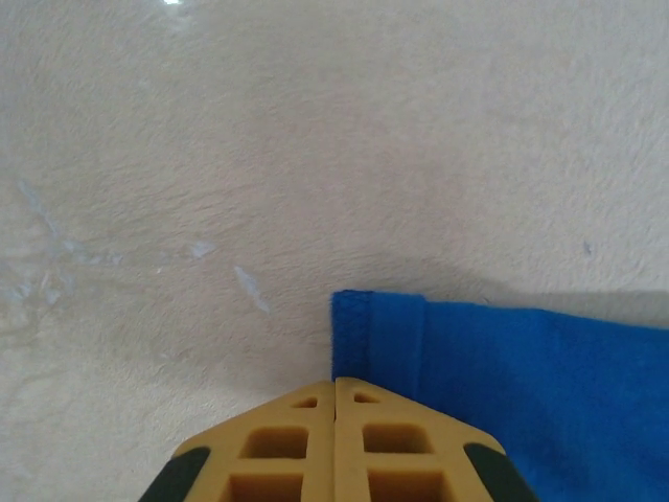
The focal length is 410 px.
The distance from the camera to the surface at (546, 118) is 9 centimeters.
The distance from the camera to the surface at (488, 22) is 8 centimeters.
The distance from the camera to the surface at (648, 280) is 9 centimeters.
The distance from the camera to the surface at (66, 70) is 10 centimeters.
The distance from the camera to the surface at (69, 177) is 11 centimeters.
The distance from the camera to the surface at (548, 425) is 9 centimeters.
